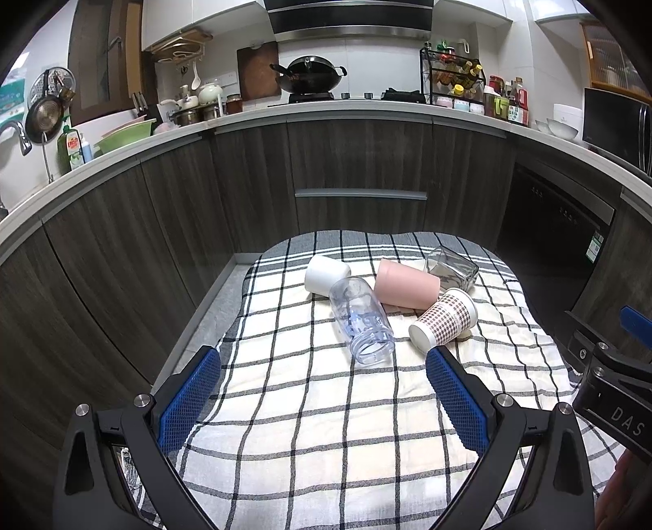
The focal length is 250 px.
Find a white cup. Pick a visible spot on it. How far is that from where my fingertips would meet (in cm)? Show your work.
Where the fingertips would meet: at (322, 342), depth ≈ 13.1 cm
White cup: at (326, 274), depth ≈ 41.1 cm
Ahead = object depth − fingertip depth = 41.1 − 13.1 = 28.0 cm
Right of the fingertips ≈ 0.6 cm
Down from the fingertips ≈ -3.8 cm
Total distance = √(ahead² + right² + down²) = √(28.0² + 0.6² + (-3.8)²) = 28.3 cm
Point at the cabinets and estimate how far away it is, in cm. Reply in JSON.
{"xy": [359, 171], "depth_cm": 99.0}
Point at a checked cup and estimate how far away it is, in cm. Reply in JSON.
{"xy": [443, 321], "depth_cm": 31.6}
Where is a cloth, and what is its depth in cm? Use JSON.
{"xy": [326, 407], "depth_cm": 28.6}
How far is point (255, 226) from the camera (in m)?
1.222
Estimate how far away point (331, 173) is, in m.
1.012
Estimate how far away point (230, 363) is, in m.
0.344
